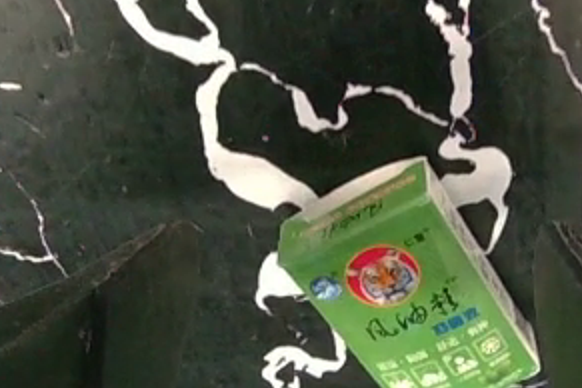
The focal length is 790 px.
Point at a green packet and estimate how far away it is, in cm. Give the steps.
Pixel: (387, 259)
Opposite edges: (344, 337), (480, 253)
Span in pixels = sqrt((480 - 344)^2 + (337 - 253)^2) = 160 px
Physical span ≈ 3.4 cm
Distance = focal length * physical span / span in pixels = 790 * 3.4 / 160 = 16.8 cm
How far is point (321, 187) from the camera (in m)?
0.172
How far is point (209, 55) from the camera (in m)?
0.155
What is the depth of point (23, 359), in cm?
8.0
